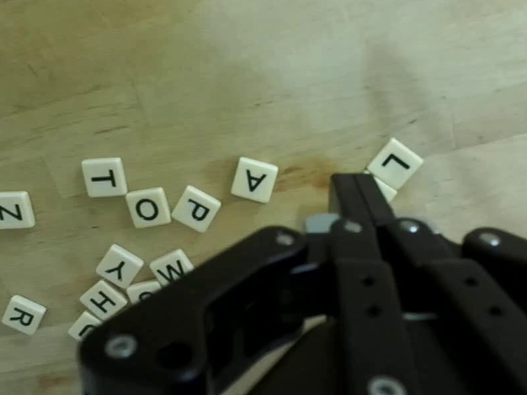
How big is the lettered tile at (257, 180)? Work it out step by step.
True span ≈ 1.9 cm
Endpoints: (235, 174), (273, 185)
Span in pixels = sqrt((273 - 235)^2 + (185 - 174)^2) = 40 px
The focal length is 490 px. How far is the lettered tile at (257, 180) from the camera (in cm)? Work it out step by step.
Depth = focal length * true span / span in pixels = 490 * 1.9 / 40 = 23.3 cm
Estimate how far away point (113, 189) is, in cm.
23.5
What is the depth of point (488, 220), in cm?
23.6
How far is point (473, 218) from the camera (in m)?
0.237
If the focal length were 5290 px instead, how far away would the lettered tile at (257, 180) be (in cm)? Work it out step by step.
Depth = focal length * true span / span in pixels = 5290 * 1.9 / 40 = 251.3 cm
